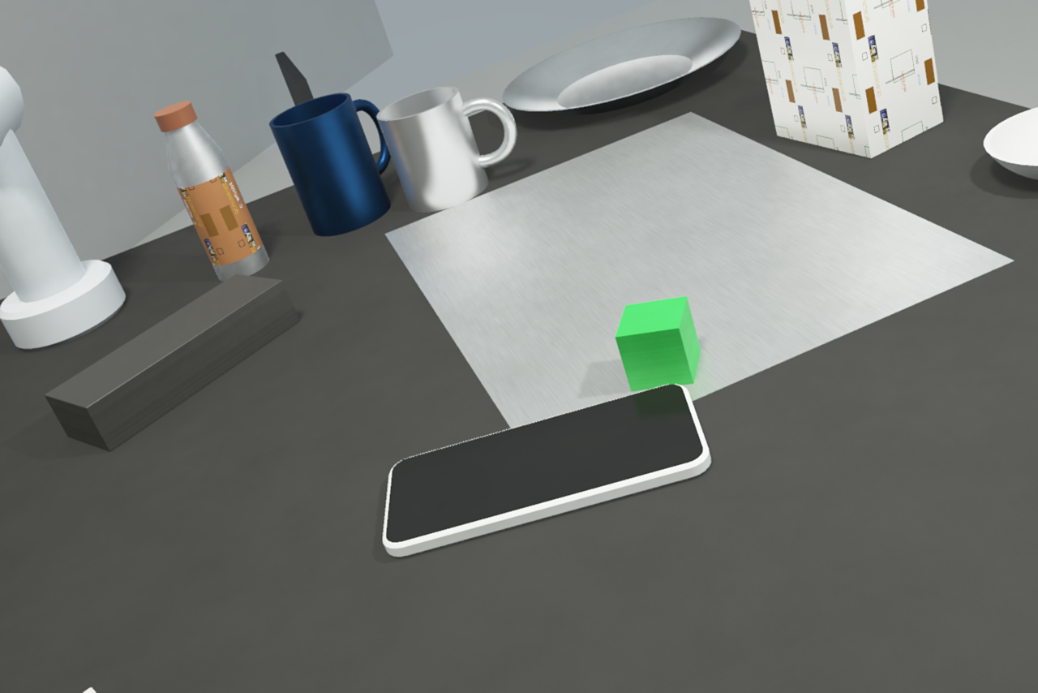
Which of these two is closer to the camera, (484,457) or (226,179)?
(484,457)

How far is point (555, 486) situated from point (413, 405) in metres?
0.153

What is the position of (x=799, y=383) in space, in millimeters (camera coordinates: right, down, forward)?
(137, 18, 572)

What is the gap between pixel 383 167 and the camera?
3.323 ft

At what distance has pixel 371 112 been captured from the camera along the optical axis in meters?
0.999

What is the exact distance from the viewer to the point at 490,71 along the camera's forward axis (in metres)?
5.170

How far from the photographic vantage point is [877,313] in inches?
23.87

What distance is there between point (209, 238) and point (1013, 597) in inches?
27.10

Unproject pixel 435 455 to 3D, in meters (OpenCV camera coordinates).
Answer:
(-0.043, 0.056, 0.598)

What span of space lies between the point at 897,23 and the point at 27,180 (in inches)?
25.57

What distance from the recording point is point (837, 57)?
76.3cm

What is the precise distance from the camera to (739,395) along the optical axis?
57.8 cm

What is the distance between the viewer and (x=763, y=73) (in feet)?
3.295

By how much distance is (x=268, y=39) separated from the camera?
17.033 ft

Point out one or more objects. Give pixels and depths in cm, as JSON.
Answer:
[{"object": "mug", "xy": [333, 162], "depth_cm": 93.9}, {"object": "plate", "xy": [622, 67], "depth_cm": 113.5}]

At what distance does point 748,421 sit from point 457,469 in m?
0.144

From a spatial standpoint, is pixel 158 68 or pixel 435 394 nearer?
pixel 435 394

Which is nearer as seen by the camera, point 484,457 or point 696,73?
point 484,457
